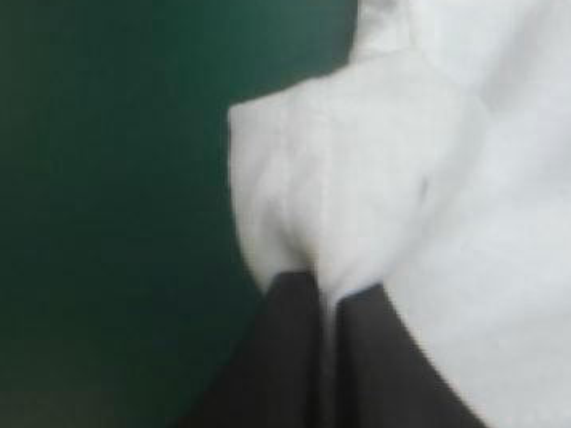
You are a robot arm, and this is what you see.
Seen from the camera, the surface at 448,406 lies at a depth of 8.3 cm.
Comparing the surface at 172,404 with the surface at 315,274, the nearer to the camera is the surface at 315,274.
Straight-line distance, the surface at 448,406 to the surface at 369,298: 2.6 cm.
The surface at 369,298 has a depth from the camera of 10.7 cm.
